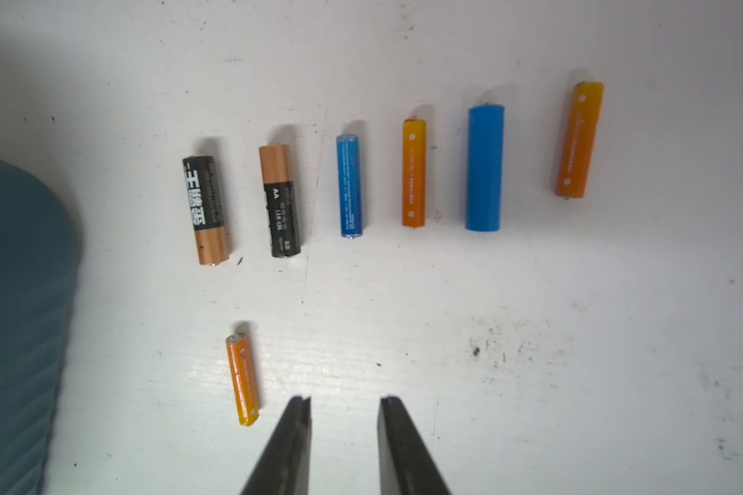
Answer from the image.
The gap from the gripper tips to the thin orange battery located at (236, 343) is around 4 inches.
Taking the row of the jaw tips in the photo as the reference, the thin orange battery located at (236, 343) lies above it.
